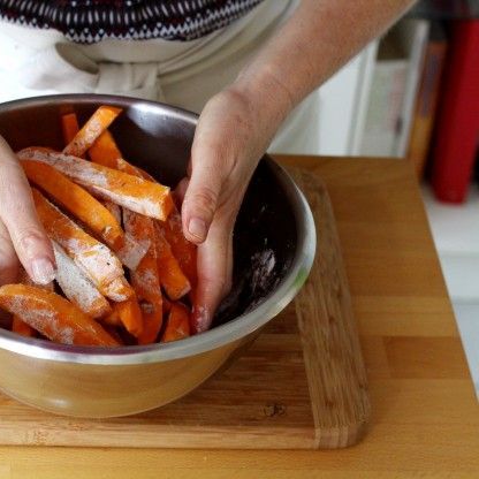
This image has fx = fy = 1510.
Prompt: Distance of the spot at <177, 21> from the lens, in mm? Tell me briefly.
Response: Approximately 1142mm.

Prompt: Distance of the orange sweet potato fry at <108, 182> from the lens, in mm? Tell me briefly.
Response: Approximately 1022mm.

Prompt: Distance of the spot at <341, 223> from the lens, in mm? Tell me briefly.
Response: Approximately 1175mm.

